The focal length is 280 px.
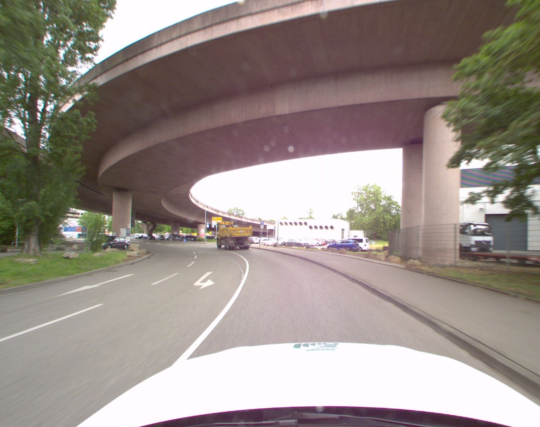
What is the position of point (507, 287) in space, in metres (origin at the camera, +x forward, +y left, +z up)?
(6.22, -6.17, -1.87)

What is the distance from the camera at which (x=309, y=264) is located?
14821 millimetres

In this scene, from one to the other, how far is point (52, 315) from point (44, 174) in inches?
535

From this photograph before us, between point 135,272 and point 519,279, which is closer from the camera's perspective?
point 519,279

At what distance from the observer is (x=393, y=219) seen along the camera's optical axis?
74634 mm

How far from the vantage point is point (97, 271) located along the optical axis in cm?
1439

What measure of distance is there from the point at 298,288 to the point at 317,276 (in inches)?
99.0

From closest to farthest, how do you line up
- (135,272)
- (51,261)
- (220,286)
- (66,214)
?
(220,286) < (135,272) < (51,261) < (66,214)

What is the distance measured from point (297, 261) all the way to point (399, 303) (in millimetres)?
11584

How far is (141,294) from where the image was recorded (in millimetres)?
8217

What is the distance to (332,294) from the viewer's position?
7.07m

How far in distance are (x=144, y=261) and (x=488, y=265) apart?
2071 centimetres

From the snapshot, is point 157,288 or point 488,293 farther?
point 157,288

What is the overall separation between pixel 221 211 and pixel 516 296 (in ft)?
233

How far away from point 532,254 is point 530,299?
7990mm

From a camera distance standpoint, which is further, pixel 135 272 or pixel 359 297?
pixel 135 272

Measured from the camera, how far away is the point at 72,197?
18.3 meters

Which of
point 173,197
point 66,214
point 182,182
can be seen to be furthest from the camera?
point 173,197

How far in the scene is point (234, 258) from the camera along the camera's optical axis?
20589mm

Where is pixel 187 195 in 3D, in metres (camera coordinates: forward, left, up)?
(51.08, 13.62, 2.89)

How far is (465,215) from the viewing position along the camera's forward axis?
3623cm

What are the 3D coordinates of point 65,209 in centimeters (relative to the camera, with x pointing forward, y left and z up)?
(1784, 1131, 12)

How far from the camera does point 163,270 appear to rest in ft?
47.4
